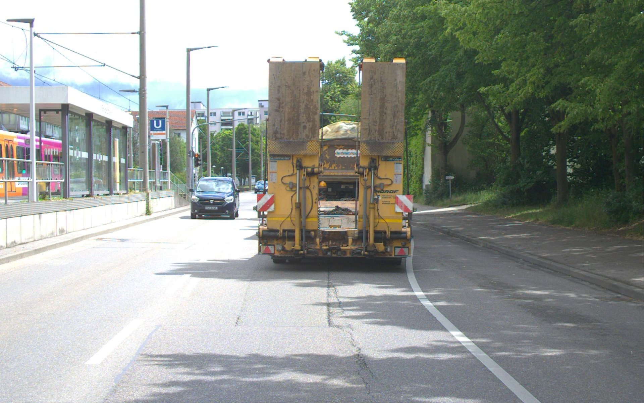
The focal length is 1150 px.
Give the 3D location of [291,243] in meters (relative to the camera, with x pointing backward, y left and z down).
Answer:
(-18.60, 0.45, 0.75)

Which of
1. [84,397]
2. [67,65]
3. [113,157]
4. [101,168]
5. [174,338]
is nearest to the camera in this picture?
[84,397]

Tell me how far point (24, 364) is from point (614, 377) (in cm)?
479

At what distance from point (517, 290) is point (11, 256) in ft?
28.9

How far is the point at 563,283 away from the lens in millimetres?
17418

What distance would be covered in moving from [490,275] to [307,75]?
4406 mm

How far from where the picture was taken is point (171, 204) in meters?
49.2

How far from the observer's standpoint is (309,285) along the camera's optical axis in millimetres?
16563

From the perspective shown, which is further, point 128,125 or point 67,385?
point 128,125

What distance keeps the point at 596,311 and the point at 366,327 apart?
133 inches

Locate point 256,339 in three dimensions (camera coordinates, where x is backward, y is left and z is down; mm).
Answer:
(-10971, 603, 1340)

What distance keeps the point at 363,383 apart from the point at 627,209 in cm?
2096

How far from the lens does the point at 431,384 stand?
8.69 metres

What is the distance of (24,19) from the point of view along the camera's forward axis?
2514cm

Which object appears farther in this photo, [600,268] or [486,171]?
[486,171]

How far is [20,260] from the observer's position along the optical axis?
2007cm

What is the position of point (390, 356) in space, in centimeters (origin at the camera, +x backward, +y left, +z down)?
(-1014, -62, 139)

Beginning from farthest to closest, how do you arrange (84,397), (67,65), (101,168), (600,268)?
(67,65) → (101,168) → (600,268) → (84,397)

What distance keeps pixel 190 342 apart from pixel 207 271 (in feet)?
26.5

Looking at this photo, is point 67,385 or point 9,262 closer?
point 67,385

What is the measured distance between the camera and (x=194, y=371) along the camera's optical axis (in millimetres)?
9017

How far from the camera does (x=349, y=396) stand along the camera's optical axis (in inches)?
319

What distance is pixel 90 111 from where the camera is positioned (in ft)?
106
